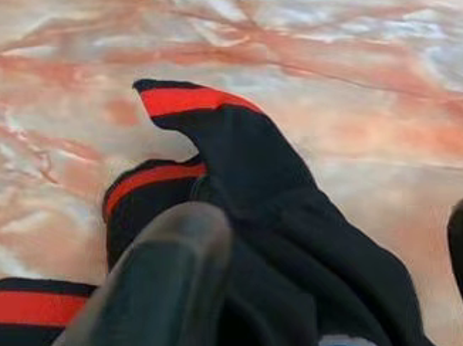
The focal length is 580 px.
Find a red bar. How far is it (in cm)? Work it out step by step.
Position in the image: (161, 101)
Edges: (144, 103), (242, 99)
Span in the image = √((242 − 144)² + (103 − 99)²) = 98 px
Real span ≈ 4.4 cm
Distance = focal length × real span ÷ span in the image = 580 × 4.4 ÷ 98 = 26.0 cm
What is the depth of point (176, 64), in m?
0.346
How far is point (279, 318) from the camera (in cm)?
14.9
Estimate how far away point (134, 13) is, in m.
0.383
